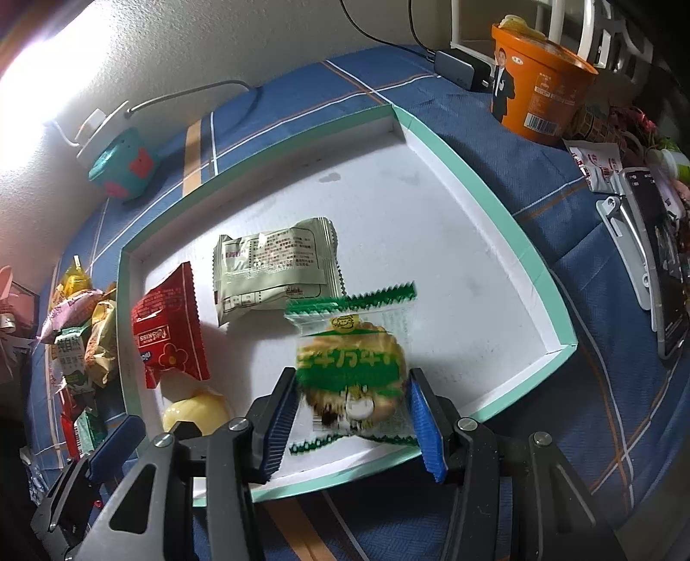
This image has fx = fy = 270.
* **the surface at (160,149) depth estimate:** 11.4 in.
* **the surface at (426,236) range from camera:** 6.5 in.
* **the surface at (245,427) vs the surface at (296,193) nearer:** The surface at (245,427).
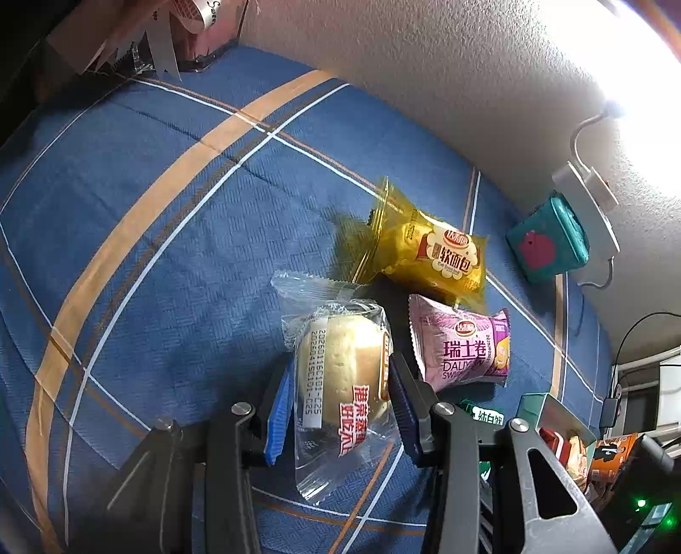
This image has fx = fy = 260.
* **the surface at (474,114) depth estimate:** 8.6 in.
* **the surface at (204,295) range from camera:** 5.4 in.
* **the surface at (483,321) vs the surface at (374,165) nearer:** The surface at (483,321).
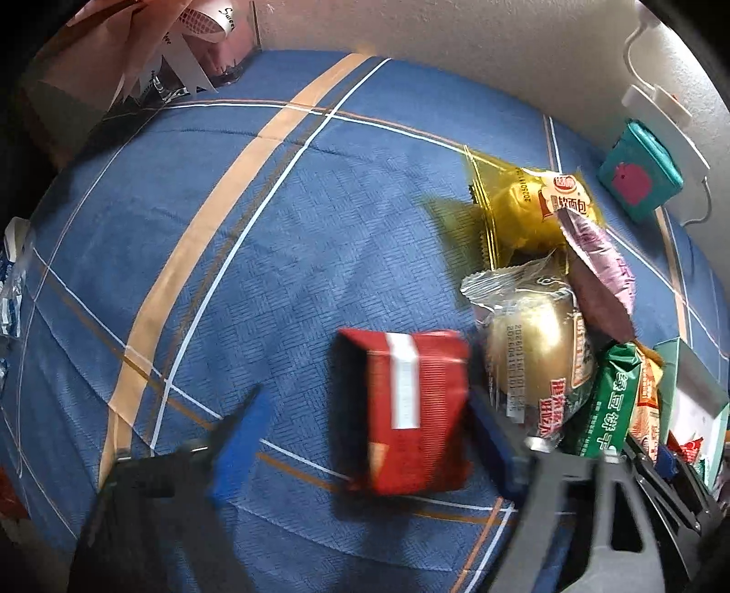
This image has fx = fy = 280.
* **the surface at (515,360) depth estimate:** 3.9 in.
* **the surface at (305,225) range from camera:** 5.9 in.
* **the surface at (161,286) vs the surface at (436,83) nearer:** The surface at (161,286).
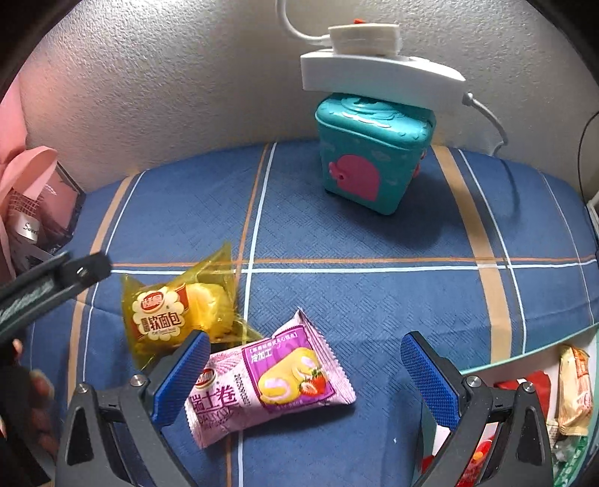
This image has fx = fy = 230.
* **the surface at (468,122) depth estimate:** 7.3 in.
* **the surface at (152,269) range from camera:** 7.2 in.
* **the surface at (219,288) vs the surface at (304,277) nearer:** The surface at (219,288).
